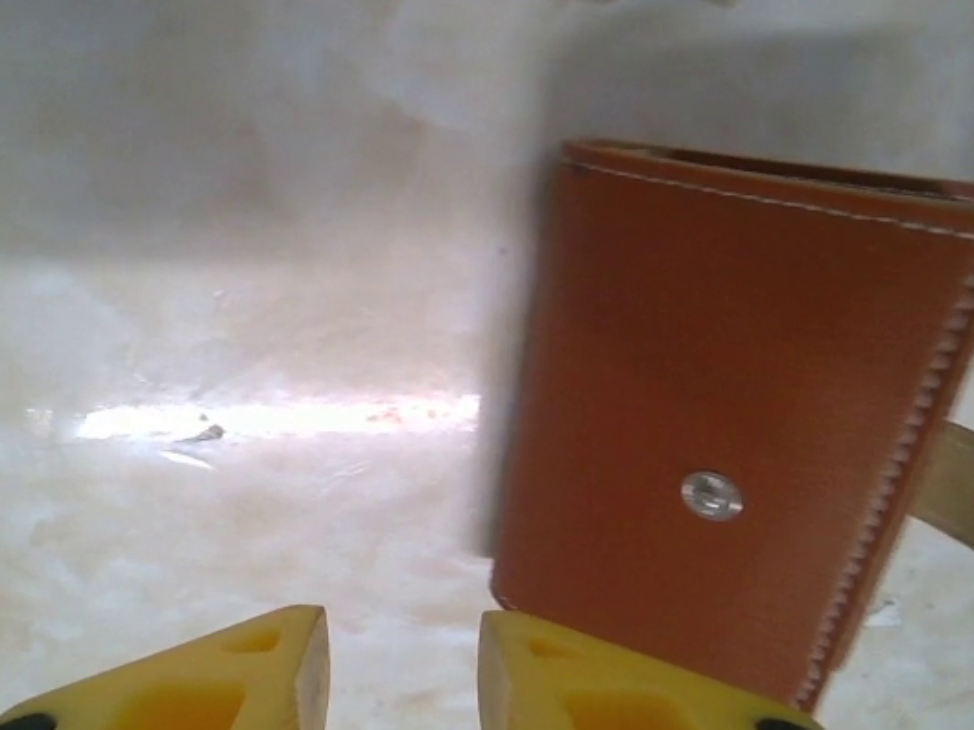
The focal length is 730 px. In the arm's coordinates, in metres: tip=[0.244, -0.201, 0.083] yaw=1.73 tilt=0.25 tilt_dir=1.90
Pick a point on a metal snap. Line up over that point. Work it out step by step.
Metal snap: at (711, 493)
Going straight down, the gripper lands at: (324, 408)
Error right in the picture ≈ 0.060 m
Error up in the picture ≈ 0.001 m
Picture right, in the arm's axes = (cos(yaw), sin(yaw)) = (cos(1.73), sin(1.73)) = (-0.159, 0.987)
Picture up, in the arm's axes = (-sin(yaw), cos(yaw)) = (-0.987, -0.159)
Move = error right × picture right + error up × picture up = 0.060 × (-0.159, 0.987) + 0.001 × (-0.987, -0.159) = (-0.011, 0.059) m
Target = tip + move = (0.244, -0.201) + (-0.011, 0.059) = (0.233, -0.142) m
Distance to move = √((-0.011)² + 0.059²) = 0.060 m
Lined up before the move (within 0.02 m)? 0.060 ≥ 0.02, so no
